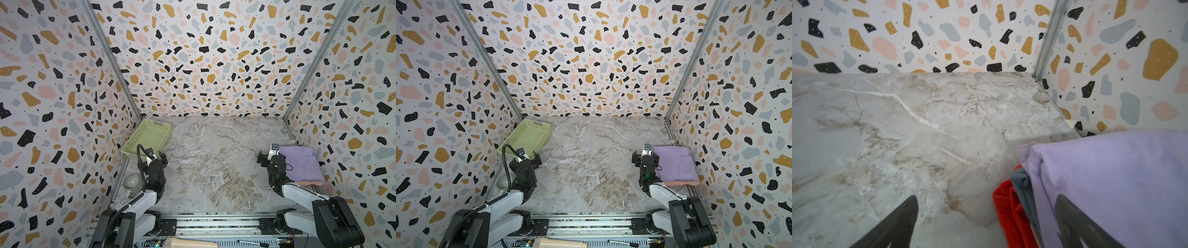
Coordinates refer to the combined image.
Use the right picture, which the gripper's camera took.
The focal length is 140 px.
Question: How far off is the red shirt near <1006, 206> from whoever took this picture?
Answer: About 18.7 centimetres.

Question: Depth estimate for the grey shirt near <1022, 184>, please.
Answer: About 17.4 centimetres.

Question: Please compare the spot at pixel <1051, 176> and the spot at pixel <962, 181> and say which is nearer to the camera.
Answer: The spot at pixel <1051, 176>.

